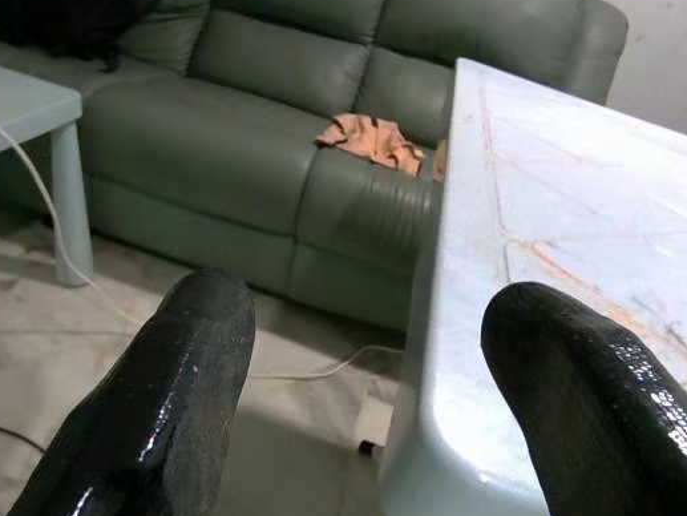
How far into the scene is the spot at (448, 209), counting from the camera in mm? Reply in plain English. Maybe 320 millimeters.
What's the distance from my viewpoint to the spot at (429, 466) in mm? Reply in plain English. 171 millimeters or so.
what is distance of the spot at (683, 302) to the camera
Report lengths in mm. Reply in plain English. Depth: 302 millimeters.
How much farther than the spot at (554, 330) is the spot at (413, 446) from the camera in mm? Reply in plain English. 93 millimeters farther.
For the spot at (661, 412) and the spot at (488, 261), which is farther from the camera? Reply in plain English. The farther one is the spot at (488, 261).
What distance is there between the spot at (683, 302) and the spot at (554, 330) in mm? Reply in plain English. Roughly 269 millimeters.
